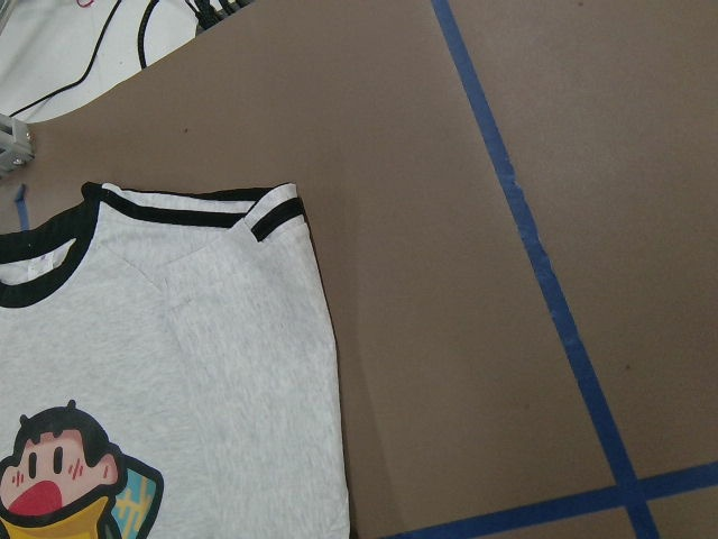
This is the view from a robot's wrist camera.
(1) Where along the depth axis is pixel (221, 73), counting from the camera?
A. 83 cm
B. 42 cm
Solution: B. 42 cm
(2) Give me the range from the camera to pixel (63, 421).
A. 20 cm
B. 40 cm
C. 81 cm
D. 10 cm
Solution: B. 40 cm
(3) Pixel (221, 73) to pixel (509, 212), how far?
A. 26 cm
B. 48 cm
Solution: A. 26 cm
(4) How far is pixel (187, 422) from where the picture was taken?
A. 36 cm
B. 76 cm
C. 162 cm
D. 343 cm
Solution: A. 36 cm
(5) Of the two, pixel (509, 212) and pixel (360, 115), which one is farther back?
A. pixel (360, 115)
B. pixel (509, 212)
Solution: A. pixel (360, 115)
